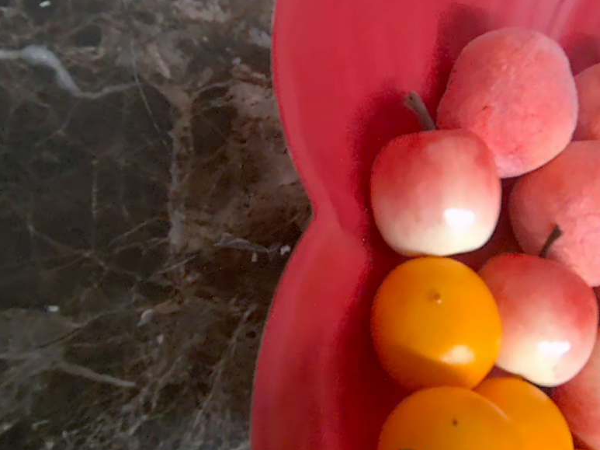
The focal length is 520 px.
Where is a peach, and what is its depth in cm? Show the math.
Location: (511, 90)
Edge pixels: (460, 53), (567, 142)
Span in pixels = √((567 − 460)² + (142 − 53)²) = 139 px
Real span ≈ 3.9 cm
Distance = focal length × real span ÷ span in pixels = 520 × 3.9 ÷ 139 = 14.6 cm
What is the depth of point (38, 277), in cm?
12.0
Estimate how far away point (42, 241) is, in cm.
12.1
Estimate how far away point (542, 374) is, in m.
0.14
